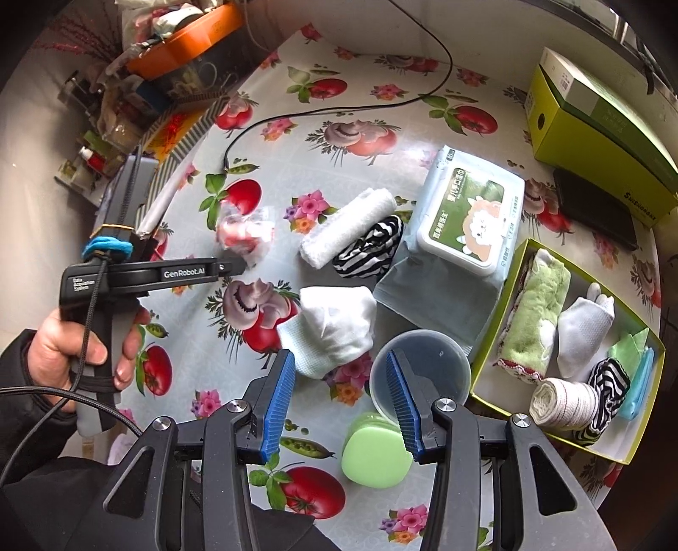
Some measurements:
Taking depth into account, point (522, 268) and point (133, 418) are 21.1 in apart.
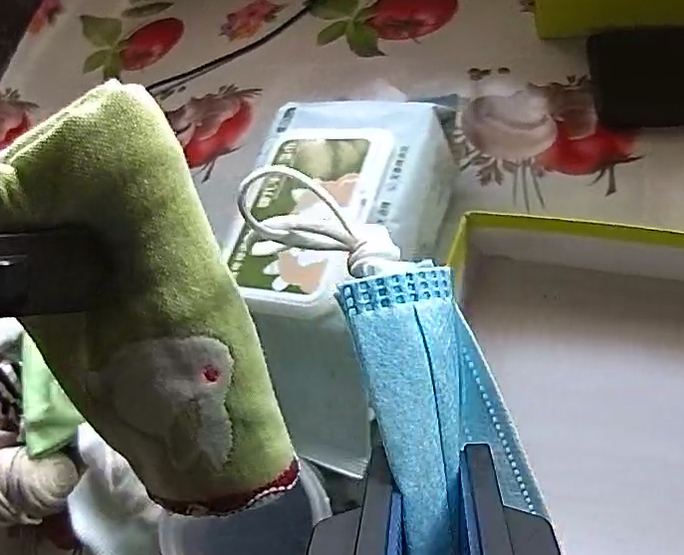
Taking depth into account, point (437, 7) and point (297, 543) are 14.3 in apart.
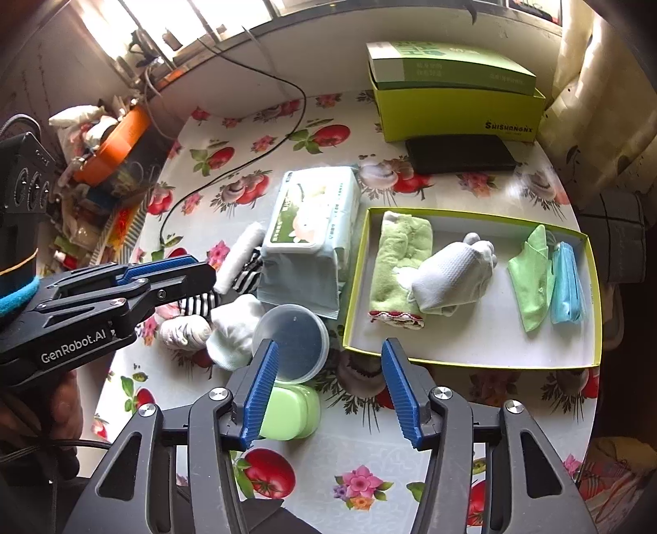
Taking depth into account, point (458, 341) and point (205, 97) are 27.1 in apart.
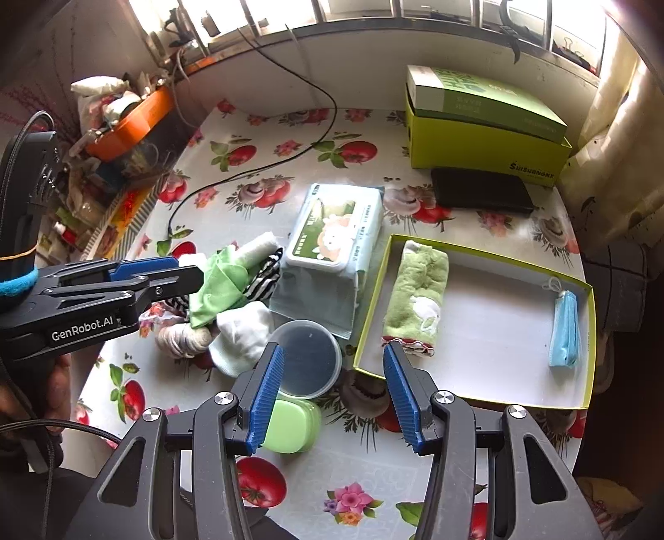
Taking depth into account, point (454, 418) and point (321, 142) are 19.2 in apart.
